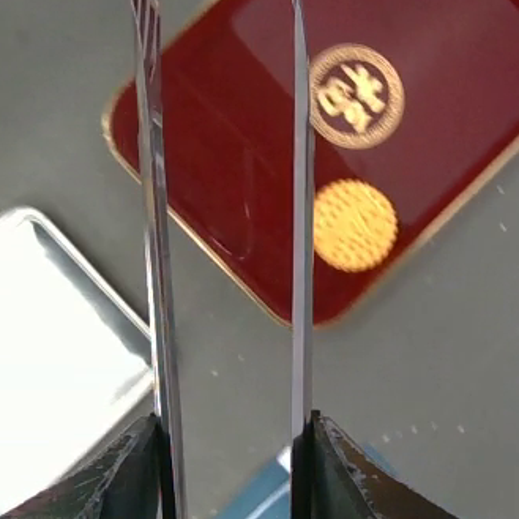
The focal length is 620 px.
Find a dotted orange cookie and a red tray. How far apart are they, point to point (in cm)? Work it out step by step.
Dotted orange cookie: at (354, 216), depth ≈ 33.2 cm
Red tray: at (474, 48), depth ≈ 34.4 cm
Difference in the image plane ≈ 12.0 cm
Depth difference = 34.4 − 33.2 = 1.2 cm
Straight-line distance = √(difference in the image plane² + depth difference²) = √(12.0² + 1.2²) = 12.1 cm
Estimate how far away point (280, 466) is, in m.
0.347
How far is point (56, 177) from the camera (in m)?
0.335
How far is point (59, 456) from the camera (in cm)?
34.0
